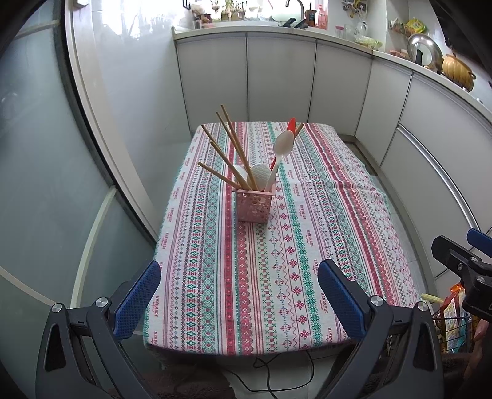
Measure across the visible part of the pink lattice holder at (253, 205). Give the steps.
Physical size ≈ 6.8 cm
Edge pixels: (236, 203), (270, 203)
Apparent size = 270 - 236 = 34 px
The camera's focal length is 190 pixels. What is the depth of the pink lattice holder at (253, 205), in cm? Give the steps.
Distance = focal length × physical size / apparent size = 190 × 6.8 / 34 = 38.0 cm
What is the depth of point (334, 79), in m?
0.88
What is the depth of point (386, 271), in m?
0.32
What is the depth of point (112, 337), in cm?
4.4
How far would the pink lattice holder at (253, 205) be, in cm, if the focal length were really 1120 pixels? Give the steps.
Distance = focal length × physical size / apparent size = 1120 × 6.8 / 34 = 224.0 cm
